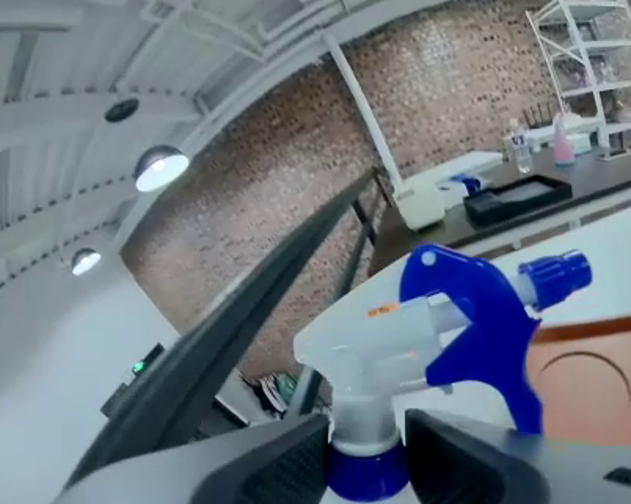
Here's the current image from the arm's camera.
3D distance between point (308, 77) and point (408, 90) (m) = 1.47
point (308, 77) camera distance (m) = 3.29
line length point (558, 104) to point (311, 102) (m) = 3.73
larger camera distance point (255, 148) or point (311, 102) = point (255, 148)
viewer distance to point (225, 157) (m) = 4.18
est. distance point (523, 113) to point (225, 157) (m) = 4.81
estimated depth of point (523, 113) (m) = 2.46
